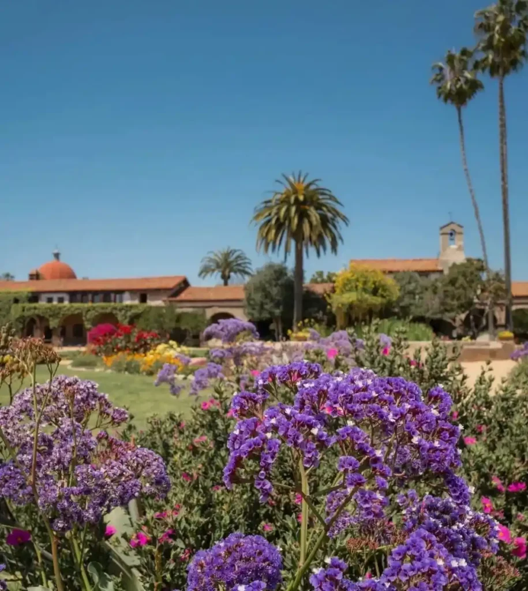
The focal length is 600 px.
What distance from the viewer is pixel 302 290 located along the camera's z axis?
40062mm

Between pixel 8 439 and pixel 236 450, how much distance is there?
123cm

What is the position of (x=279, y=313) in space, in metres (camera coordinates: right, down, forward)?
(1.05, 1.23, 41.94)

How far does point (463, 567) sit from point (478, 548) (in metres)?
0.31

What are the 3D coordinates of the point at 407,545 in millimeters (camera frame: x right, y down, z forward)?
(413, 723, 1735)

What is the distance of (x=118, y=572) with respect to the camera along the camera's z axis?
2797 millimetres

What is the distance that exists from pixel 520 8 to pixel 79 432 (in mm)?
39812

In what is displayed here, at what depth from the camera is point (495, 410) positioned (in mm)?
5328

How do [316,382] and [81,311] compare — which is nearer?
[316,382]

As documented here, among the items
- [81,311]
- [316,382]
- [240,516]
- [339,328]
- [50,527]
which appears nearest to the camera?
[316,382]

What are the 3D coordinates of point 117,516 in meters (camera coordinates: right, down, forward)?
(-0.87, 1.31, 3.57)

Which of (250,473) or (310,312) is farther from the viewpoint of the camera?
(310,312)

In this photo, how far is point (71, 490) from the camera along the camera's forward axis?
2266mm

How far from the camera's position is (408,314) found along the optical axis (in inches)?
1619

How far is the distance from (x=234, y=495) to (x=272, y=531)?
0.33 meters

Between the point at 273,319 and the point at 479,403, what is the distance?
126ft

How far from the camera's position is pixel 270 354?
10.6 m

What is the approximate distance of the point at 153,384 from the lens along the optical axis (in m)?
14.6

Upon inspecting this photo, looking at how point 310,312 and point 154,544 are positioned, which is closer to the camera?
point 154,544

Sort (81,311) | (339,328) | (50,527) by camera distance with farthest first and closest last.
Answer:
1. (81,311)
2. (339,328)
3. (50,527)

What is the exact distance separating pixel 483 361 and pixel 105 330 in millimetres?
14721

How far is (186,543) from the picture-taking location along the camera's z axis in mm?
3029

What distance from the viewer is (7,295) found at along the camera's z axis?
49.9 m
